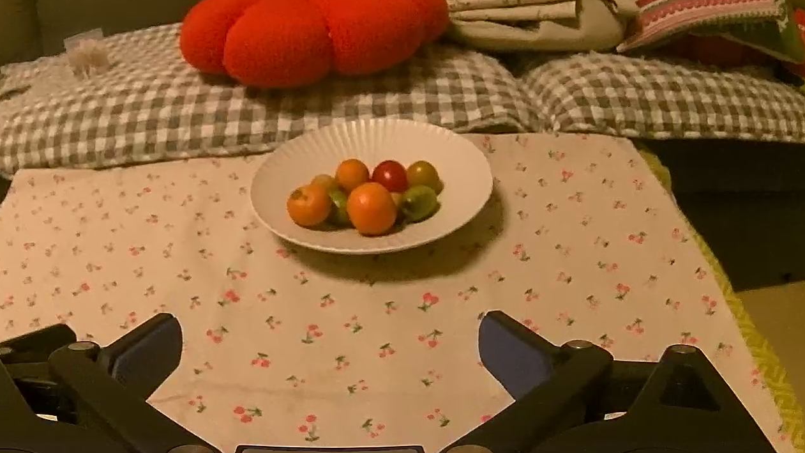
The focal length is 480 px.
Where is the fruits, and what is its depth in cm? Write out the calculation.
Location: (362, 191)
Endpoints: (290, 195), (438, 199)
Size in pixels = √((438 - 290)² + (199 - 195)²) = 148 px
Actual size ≈ 12.1 cm
Depth = focal length · actual size / size in pixels = 480 · 12.1 / 148 = 39.2 cm
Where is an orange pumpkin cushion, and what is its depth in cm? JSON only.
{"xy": [313, 27], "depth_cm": 50.4}
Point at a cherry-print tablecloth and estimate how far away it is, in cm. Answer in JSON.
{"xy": [362, 315], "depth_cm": 33.5}
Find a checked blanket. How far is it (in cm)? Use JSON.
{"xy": [150, 118], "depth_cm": 56.3}
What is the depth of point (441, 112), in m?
0.516
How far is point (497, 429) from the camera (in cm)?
6.3
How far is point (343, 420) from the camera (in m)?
0.266
